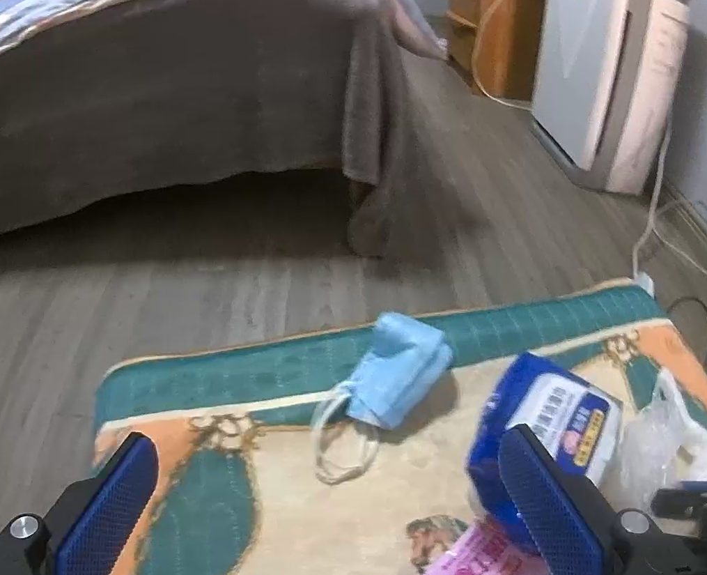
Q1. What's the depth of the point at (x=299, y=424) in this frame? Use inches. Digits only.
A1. 10.9

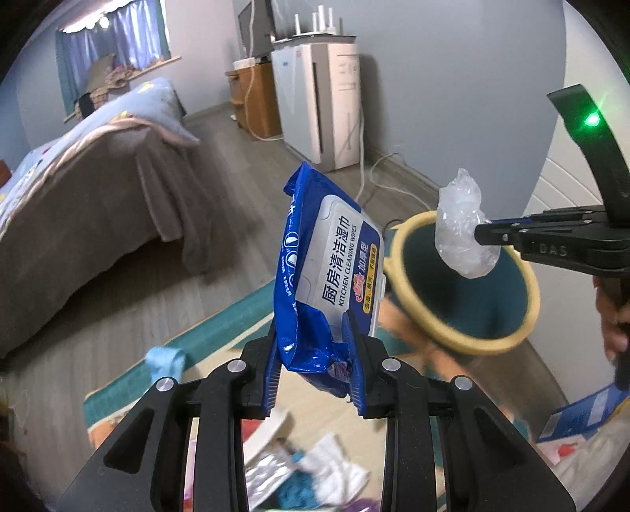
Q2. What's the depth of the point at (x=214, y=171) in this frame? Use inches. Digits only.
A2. 44.9

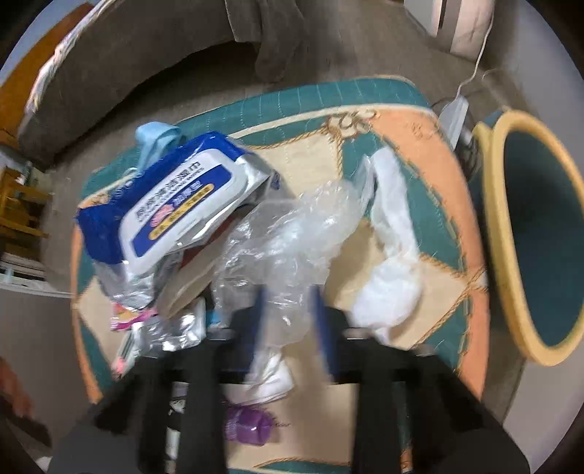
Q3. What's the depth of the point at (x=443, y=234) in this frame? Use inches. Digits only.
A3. 5.4

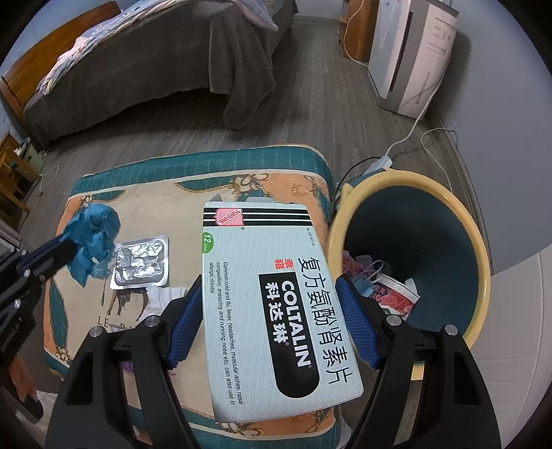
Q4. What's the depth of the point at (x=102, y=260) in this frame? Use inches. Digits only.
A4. 4.6

